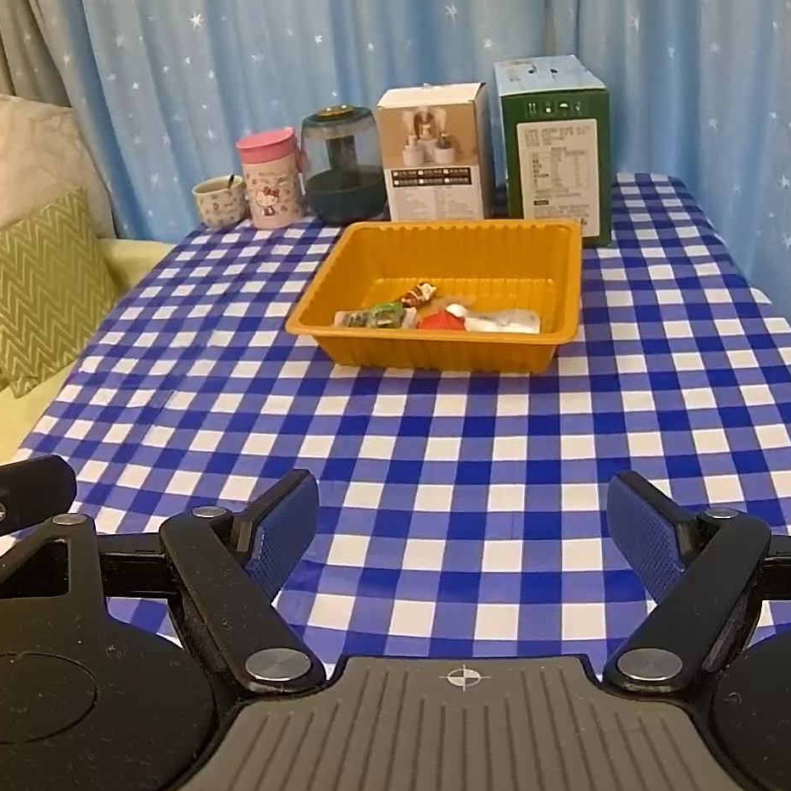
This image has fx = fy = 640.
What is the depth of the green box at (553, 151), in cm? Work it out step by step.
Physical span ≈ 12.6 cm
Edges: (505, 155), (611, 148)
Span in the image = sqrt((611 - 505)^2 + (155 - 148)^2) = 106 px
Depth = focal length * physical span / span in the image = 640 * 12.6 / 106 = 76.1 cm
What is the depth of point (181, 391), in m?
0.619
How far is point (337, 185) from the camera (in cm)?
92.4
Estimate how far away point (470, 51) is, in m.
1.052
